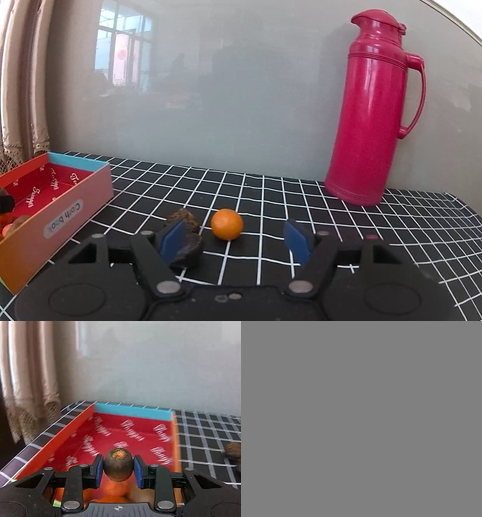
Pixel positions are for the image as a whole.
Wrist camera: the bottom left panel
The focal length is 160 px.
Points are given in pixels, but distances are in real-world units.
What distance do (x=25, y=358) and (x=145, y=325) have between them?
0.397m

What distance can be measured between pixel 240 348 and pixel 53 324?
0.667 metres

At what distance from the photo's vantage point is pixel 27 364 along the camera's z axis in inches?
17.35

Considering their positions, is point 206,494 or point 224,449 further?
point 224,449

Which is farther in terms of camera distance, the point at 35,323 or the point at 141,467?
the point at 35,323

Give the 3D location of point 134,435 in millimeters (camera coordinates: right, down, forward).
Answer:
(29, 35, 333)

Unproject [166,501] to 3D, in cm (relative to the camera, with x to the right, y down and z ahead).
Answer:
(2.1, 3.7, 6.2)

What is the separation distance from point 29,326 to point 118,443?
0.474 m

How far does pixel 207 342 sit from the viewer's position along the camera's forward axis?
0.401 metres

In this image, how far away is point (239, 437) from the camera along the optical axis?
321mm

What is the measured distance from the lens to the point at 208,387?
45.4 centimetres

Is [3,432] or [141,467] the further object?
[3,432]

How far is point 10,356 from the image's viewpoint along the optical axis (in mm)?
395

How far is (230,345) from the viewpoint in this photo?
0.378 m

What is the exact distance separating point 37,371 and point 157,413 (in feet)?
1.416

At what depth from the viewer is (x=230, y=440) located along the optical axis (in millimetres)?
313

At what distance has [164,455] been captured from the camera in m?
0.276

